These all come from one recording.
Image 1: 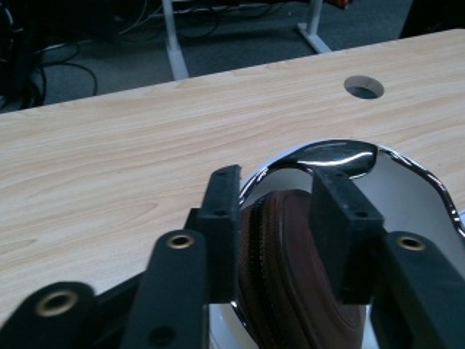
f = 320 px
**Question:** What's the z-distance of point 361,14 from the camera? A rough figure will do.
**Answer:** Approx. 207 cm.

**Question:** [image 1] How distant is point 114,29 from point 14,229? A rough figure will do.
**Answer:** Approx. 135 cm.

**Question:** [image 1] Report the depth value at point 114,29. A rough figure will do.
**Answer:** Approx. 139 cm.

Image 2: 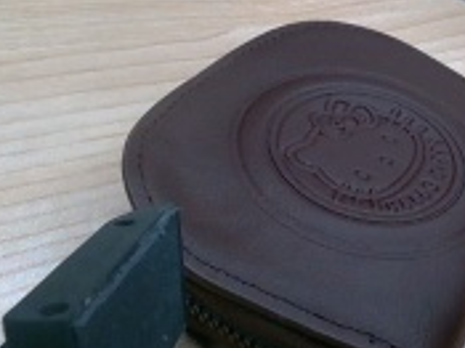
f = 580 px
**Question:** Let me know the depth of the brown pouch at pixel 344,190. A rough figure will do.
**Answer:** Approx. 13 cm.

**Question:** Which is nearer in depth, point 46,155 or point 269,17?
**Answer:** Point 46,155.

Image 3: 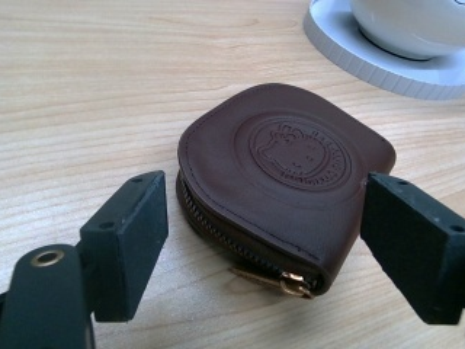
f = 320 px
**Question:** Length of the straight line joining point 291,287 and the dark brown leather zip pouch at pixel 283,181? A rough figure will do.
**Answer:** Approx. 4 cm.

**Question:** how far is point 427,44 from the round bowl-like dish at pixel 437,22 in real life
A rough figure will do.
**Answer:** Approx. 2 cm.

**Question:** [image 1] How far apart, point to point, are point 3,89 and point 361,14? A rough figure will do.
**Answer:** Approx. 207 cm.

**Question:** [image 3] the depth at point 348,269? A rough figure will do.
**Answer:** Approx. 15 cm.

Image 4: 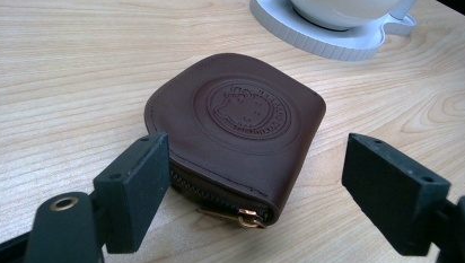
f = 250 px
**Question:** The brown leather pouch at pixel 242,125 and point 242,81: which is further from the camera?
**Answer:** Point 242,81.

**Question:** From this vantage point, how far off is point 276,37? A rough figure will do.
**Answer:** Approx. 26 cm.

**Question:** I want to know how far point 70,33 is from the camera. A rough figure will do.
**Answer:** Approx. 19 cm.

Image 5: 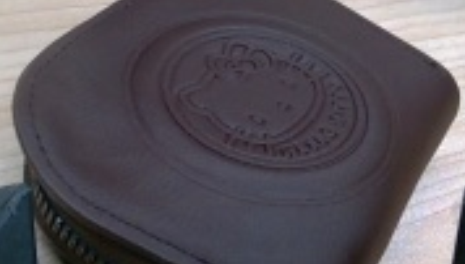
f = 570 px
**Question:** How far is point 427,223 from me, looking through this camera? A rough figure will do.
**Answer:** Approx. 16 cm.

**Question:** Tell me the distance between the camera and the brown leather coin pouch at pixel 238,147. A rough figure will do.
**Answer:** Approx. 12 cm.

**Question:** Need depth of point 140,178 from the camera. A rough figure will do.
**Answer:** Approx. 11 cm.

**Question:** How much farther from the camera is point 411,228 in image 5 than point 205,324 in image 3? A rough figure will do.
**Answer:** 4 cm.

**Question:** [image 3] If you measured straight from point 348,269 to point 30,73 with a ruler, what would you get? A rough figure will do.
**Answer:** Approx. 21 cm.

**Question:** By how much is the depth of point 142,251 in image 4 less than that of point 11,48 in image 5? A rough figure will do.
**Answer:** 6 cm.

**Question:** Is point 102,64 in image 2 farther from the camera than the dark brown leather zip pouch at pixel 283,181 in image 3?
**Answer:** Yes.

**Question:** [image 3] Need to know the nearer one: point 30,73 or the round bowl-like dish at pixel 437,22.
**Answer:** Point 30,73.

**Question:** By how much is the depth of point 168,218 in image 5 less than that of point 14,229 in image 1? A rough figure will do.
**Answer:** 16 cm.

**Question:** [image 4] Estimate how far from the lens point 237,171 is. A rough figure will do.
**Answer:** Approx. 11 cm.

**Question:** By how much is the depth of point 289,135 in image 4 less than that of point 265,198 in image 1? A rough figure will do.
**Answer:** 3 cm.

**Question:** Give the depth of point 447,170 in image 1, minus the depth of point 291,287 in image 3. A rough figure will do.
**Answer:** 19 cm.

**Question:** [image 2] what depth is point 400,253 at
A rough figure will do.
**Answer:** Approx. 12 cm.

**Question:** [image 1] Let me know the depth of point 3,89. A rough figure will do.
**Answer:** Approx. 132 cm.

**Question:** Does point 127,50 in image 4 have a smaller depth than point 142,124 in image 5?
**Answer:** No.

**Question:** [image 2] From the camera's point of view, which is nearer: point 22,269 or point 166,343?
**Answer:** Point 166,343.

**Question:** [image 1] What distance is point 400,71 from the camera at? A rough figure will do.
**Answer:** Approx. 41 cm.

